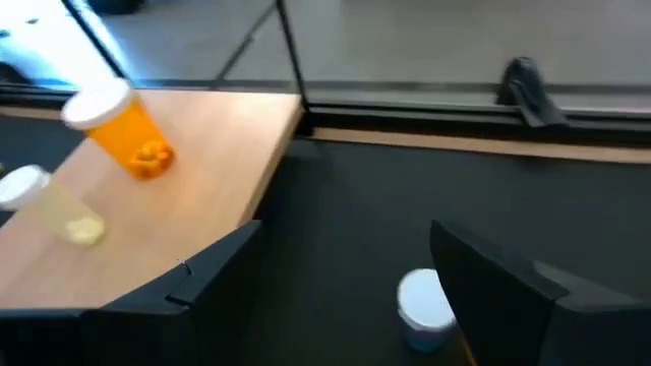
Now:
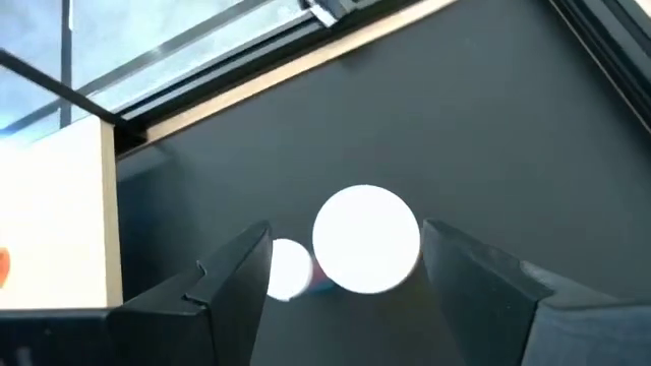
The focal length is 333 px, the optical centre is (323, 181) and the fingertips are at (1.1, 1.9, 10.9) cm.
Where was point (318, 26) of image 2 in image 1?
[520, 123]
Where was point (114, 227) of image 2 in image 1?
[264, 184]
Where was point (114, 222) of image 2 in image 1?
[266, 180]
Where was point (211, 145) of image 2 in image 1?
[366, 167]
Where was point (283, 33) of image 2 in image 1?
[484, 112]
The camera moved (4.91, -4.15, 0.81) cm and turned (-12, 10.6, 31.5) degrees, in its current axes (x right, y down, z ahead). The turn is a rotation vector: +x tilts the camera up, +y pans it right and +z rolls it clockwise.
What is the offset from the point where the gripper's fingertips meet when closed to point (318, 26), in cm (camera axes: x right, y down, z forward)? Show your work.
Match in image 1: (520, 123)
Lens distortion: small
With the camera's turn undone = (520, 123) rotated by (12, -10.6, -31.5) degrees = (383, -24)
Disparity in x = 383 - 318 = 65 px
Pixels from centre = 383 - 323 = 60 px
Depth = (focal length * move right - pixels from centre * move ahead) / disparity = (333 * 4.91 - 60 * 0.81) / 65 = (1635.03 - 48.6) / 65 = 1586.43 / 65 = 24.4 cm
Right of the camera = (x - centre x) * depth / focal length = (318 - 323) * 24.4 / 333 = -0.4 cm
Down from the camera = (y - centre y) * depth / focal length = (26 - 181) * 24.4 / 333 = -11.4 cm
From the fingertips = (right, down, depth) - fingertips = (-0.4, -11.4, 24.4) - (1.1, 1.9, 10.9) = (-1.5, -13.3, 13.5) cm
Between the fingers? no
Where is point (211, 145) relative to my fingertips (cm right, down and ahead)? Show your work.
Match in image 1: (366, 167)
Lens distortion: small
With the camera's turn undone = (366, 167) rotated by (12, -10.6, -31.5) degrees = (274, 95)
Disparity in x = 274 - 211 = 63 px
Pixels from centre = 274 - 323 = -49 px
Depth = (focal length * move right - pixels from centre * move ahead) / disparity = (333 * 4.91 - (-49) * 0.81) / 63 = (1635.03 - (-39.69)) / 63 = 1674.72 / 63 = 26.6 cm
Right of the camera = (x - centre x) * depth / focal length = (211 - 323) * 26.6 / 333 = -8.9 cm
Down from the camera = (y - centre y) * depth / focal length = (145 - 181) * 26.6 / 333 = -2.9 cm
From the fingertips = (right, down, depth) - fingertips = (-8.9, -2.9, 26.6) - (1.1, 1.9, 10.9) = (-10.0, -4.8, 15.7) cm
Between the fingers? no
